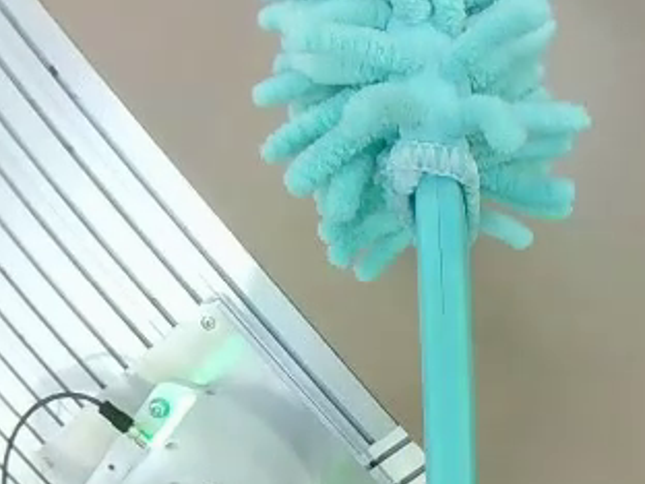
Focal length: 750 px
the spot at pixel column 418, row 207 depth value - 13.8 centimeters
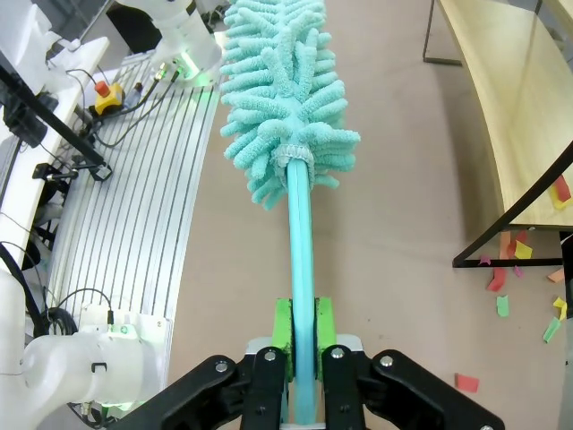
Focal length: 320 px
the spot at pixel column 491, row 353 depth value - 34.9 centimeters
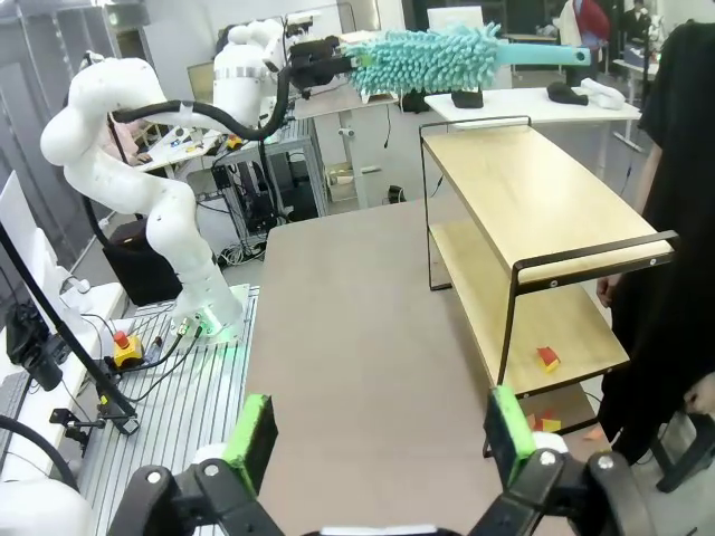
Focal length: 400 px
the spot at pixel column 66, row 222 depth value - 315.3 centimeters
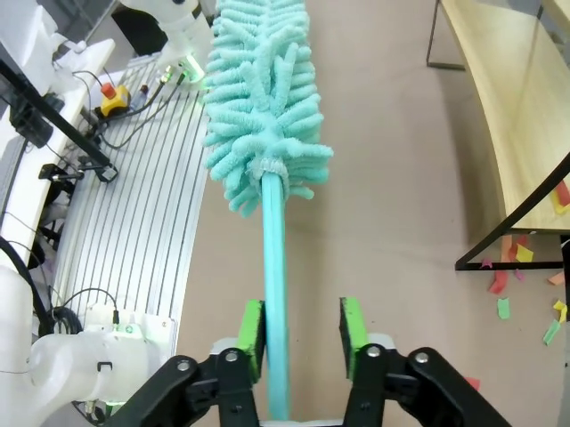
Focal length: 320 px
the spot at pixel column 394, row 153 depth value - 48.2 centimeters
